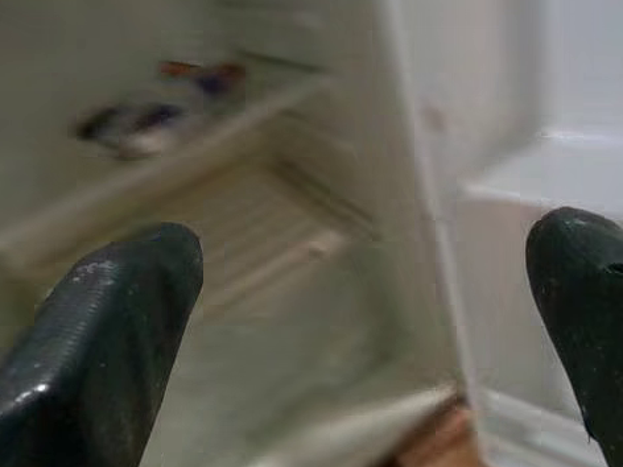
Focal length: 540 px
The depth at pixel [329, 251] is 24.0 inches.
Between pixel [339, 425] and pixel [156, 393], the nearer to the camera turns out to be pixel [156, 393].
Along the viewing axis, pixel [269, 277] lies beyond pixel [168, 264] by 20.7 inches.
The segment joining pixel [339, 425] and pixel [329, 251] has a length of 9.5 inches.
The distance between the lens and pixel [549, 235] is 3.6 inches.
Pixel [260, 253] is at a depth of 24.7 inches.
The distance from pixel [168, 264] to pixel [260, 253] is 21.6 inches.
